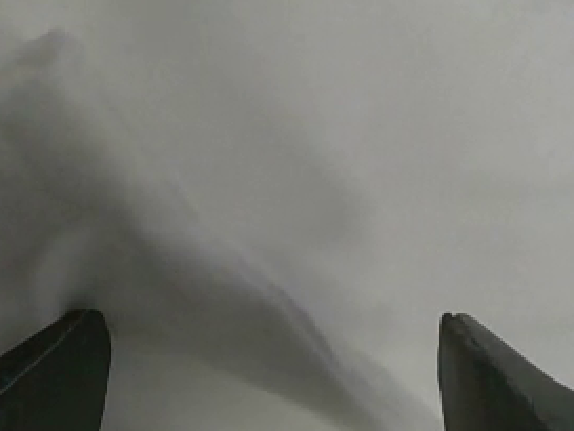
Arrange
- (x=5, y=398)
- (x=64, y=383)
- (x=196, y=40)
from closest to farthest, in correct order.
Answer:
1. (x=5, y=398)
2. (x=64, y=383)
3. (x=196, y=40)

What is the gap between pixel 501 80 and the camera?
0.593 feet

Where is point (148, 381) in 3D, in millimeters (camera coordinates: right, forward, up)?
(-27, 161, -32)

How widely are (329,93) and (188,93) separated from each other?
29 millimetres

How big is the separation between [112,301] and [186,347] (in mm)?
19

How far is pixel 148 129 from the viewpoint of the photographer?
0.149 meters

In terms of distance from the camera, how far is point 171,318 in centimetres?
15.9

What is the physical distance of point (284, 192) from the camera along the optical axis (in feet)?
0.539

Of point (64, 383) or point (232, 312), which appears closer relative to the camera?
point (64, 383)

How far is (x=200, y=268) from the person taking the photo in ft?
0.523

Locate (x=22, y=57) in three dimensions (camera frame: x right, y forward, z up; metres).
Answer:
(-0.044, 0.136, 0.026)

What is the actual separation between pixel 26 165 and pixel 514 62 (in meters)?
0.107

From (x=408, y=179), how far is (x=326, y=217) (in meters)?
0.021

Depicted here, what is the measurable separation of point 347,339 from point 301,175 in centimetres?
3.9

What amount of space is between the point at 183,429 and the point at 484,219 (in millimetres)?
81

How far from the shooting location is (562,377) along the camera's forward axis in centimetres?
21.2

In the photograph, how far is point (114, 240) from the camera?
15.0 cm

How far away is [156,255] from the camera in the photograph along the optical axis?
15.4 cm

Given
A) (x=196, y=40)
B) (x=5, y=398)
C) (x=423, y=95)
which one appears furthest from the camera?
(x=423, y=95)

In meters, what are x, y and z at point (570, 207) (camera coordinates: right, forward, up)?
(0.070, 0.199, 0.002)

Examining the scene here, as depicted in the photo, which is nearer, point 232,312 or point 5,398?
point 5,398

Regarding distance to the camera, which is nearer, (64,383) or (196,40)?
(64,383)

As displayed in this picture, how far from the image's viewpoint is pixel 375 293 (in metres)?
0.180
